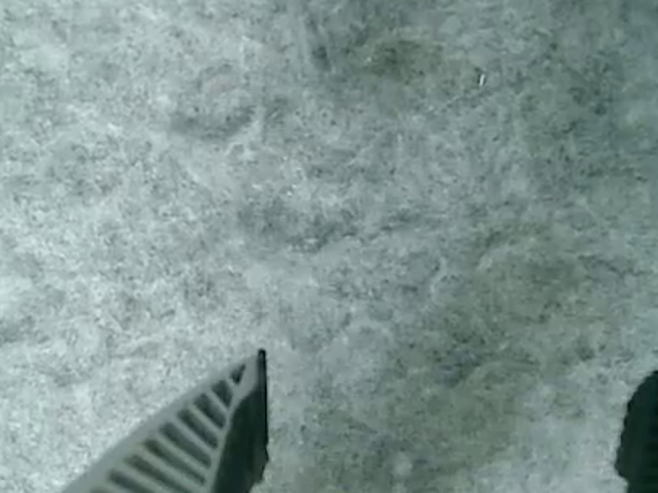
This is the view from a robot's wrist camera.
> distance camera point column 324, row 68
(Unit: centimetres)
14.5cm
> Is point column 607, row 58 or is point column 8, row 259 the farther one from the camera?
point column 8, row 259
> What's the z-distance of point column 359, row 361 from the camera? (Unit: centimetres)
18.3cm
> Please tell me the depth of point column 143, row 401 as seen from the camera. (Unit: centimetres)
19.0cm
